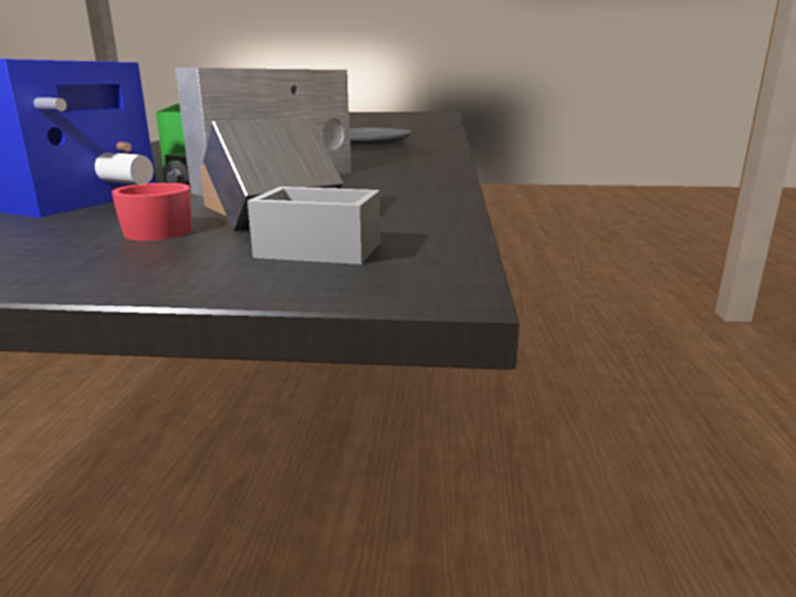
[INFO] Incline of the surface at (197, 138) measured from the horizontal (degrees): 90 deg
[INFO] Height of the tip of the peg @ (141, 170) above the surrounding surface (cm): 4.6 cm
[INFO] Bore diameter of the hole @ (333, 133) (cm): 3.7 cm
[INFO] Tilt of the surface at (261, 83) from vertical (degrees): 0 deg
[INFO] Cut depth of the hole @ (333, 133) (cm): 0.4 cm
